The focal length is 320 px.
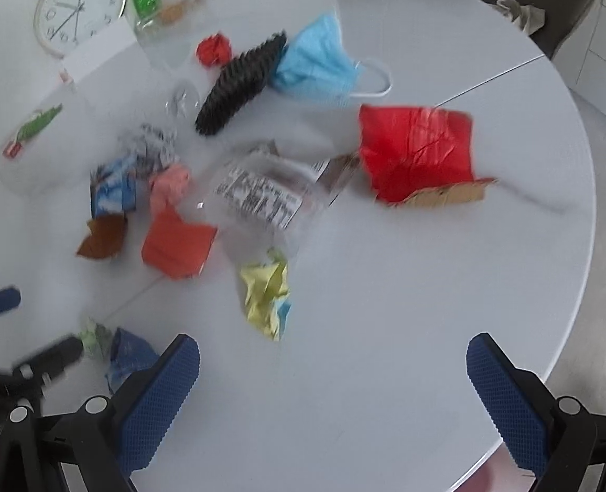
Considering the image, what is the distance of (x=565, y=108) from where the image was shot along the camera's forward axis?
249 millimetres

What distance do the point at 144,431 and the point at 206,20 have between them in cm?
71.2

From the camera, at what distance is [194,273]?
229 millimetres

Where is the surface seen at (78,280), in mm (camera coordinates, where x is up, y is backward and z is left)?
(-34, -270, 229)

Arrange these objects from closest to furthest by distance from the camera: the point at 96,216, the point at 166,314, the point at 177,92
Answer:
the point at 166,314, the point at 96,216, the point at 177,92

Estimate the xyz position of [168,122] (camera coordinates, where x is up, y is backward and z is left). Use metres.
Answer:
(0.151, -0.355, 0.169)

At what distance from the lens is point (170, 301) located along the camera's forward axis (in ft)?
0.774

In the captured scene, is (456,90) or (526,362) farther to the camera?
(456,90)

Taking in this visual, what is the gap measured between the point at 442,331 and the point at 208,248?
170mm

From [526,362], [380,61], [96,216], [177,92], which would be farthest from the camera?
[177,92]

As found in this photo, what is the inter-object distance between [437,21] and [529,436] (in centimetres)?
51.6

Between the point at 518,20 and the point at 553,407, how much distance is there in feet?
2.809

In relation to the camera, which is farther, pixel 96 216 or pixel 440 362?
pixel 96 216

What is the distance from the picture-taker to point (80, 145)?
1.304 ft

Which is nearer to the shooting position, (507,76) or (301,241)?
(301,241)

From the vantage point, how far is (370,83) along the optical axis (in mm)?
310

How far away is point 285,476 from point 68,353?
14.8cm

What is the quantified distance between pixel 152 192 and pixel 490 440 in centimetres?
32.4

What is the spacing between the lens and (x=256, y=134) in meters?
0.304

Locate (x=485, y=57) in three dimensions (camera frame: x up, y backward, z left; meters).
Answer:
(0.239, -0.308, -0.223)

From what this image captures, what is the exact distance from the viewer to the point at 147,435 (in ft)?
0.241

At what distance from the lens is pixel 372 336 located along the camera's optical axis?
19.4cm

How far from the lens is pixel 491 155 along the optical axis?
238 millimetres
